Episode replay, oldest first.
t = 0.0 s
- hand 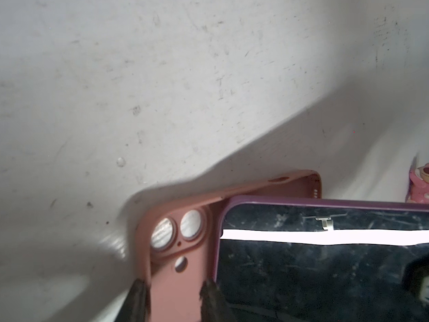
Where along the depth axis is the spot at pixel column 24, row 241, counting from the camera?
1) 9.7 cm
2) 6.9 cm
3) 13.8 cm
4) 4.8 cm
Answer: 2)
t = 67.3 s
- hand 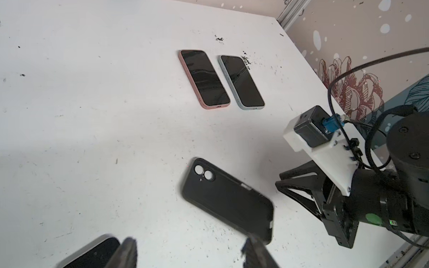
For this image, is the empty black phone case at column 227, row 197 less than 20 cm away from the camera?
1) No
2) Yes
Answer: 1)
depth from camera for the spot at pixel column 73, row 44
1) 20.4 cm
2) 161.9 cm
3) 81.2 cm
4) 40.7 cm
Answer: 4)
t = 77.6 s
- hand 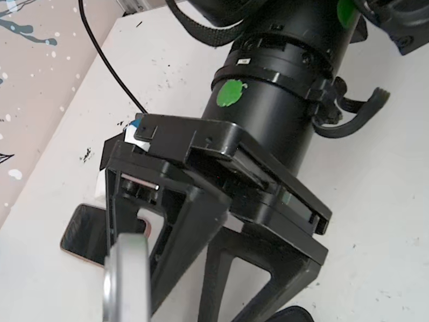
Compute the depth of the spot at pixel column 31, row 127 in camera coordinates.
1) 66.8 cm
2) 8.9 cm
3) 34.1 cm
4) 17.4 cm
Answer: 1)
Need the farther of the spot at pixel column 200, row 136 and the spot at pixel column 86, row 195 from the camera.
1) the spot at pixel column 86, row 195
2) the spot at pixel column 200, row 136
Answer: 1)
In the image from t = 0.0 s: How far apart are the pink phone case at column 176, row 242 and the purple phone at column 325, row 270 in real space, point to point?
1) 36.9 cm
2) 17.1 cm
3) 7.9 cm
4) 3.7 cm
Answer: 3)
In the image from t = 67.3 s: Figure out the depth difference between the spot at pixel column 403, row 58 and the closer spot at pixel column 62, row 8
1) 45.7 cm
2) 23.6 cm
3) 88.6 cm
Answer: 2)
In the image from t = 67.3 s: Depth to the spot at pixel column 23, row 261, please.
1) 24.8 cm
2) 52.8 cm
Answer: 1)
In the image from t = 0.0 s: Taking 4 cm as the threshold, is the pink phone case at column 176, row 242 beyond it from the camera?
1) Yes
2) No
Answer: 1)
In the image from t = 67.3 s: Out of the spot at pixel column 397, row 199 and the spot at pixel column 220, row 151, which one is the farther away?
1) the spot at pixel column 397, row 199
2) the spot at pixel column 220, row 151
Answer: 2)
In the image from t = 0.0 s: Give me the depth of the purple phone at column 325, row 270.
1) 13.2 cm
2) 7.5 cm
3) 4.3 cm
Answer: 1)
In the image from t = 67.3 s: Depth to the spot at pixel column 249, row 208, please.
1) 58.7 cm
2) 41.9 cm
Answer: 2)
